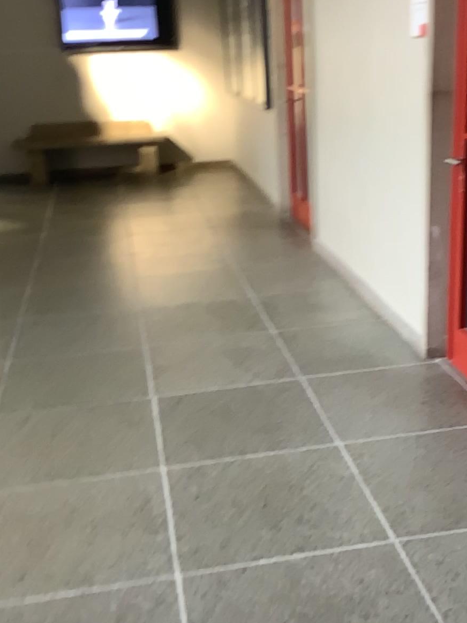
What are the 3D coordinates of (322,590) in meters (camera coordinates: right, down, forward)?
(0.26, 0.82, 2.49)

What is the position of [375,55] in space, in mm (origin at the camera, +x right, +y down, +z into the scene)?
(738, -1335, 4386)

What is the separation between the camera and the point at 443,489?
2.95 m

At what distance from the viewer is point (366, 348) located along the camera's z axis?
427 cm

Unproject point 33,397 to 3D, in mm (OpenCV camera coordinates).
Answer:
(-915, 394, 3979)

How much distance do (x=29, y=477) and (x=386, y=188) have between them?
2.29 meters

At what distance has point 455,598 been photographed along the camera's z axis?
2.40 m

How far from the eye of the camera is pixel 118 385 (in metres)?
4.06

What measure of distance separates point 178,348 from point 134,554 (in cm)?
181

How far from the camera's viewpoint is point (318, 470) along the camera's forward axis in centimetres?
315

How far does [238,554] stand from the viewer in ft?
8.82

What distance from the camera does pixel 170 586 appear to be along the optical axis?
101 inches

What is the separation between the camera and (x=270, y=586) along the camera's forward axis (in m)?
2.52

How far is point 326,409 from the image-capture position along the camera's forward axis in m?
3.64
